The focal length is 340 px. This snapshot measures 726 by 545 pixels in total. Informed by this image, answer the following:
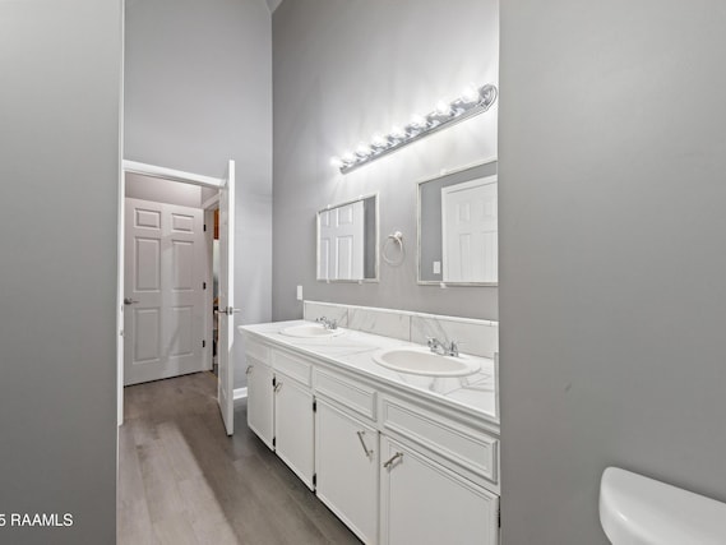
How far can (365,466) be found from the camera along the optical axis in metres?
1.34

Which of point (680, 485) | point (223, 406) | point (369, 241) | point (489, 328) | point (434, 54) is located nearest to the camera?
point (680, 485)

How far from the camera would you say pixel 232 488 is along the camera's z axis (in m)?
1.87

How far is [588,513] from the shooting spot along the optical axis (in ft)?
1.68

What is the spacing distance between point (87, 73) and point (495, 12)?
160cm

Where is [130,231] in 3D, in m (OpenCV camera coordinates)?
(-2.49, -0.44, 3.65)

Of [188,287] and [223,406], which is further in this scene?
[188,287]

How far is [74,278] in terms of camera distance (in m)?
0.94

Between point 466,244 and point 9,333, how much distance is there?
1647 mm

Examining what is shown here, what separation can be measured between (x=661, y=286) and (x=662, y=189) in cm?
13

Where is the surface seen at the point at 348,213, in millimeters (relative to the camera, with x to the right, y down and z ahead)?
(-99, -421, 2414)

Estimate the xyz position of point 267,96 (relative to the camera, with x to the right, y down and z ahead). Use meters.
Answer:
(-0.99, -1.82, 3.49)

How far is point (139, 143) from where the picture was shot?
9.09 feet

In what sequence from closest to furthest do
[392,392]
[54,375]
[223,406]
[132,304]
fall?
[54,375], [392,392], [223,406], [132,304]

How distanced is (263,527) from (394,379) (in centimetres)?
106

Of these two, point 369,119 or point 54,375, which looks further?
point 369,119

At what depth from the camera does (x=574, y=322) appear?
1.76 ft

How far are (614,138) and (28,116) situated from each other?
4.38 feet

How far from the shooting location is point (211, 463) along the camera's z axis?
6.97ft

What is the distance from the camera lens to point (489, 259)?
1.54 m

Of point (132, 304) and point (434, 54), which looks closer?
point (434, 54)

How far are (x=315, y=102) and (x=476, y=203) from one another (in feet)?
6.18

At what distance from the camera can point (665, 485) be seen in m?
0.43
